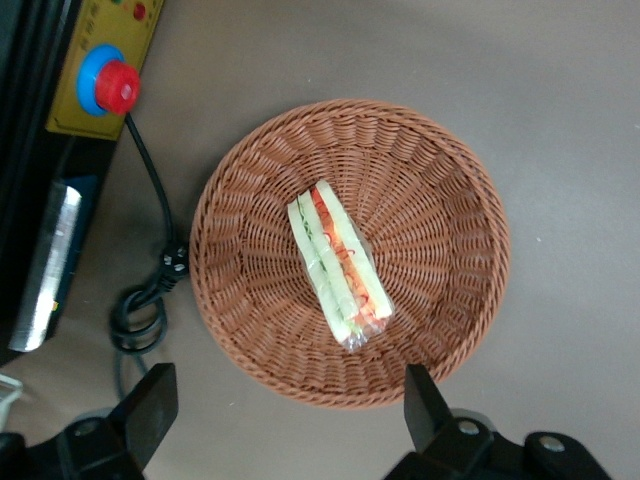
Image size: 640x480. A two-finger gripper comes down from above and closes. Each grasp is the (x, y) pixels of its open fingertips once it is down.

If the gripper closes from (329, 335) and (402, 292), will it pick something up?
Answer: Yes

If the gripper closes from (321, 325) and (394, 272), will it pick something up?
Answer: Yes

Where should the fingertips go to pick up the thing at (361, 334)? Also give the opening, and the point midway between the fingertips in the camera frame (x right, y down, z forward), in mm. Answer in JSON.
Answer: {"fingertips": [[316, 311], [389, 275]], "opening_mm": 66, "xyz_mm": [24, 39, 313]}

